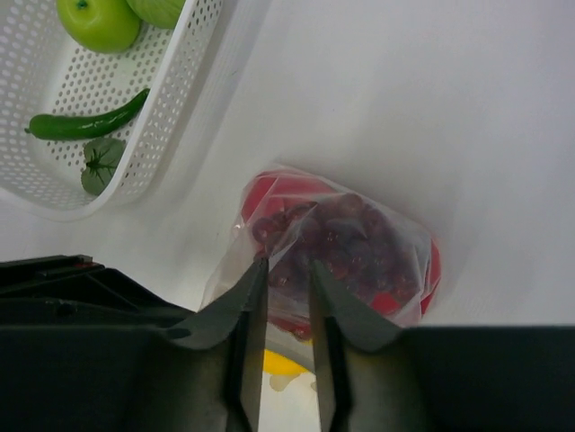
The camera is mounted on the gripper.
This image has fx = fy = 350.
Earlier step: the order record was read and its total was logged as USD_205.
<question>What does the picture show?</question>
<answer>A dark gripper is above a clear plastic bag of dark red grapes on a white surface, with a white basket of green produce at the upper left.</answer>
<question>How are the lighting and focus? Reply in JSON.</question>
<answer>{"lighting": "dim", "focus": "slightly soft"}</answer>
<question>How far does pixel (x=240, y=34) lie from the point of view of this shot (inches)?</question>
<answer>roughly 16.0 inches</answer>
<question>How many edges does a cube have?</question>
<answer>12 edges</answer>
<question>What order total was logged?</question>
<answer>USD_205</answer>
